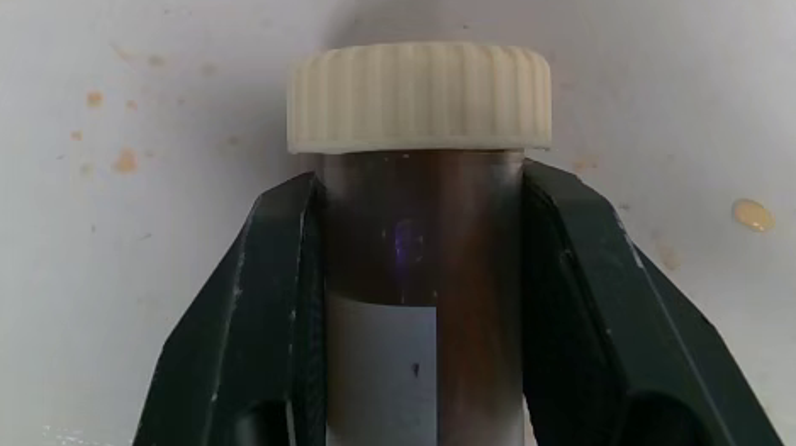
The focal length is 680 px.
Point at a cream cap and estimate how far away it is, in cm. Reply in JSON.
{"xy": [421, 95], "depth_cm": 7.8}
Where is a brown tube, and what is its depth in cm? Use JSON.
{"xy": [421, 229], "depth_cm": 7.8}
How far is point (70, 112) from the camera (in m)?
0.10
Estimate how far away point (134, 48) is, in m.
0.10
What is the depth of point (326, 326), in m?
0.08
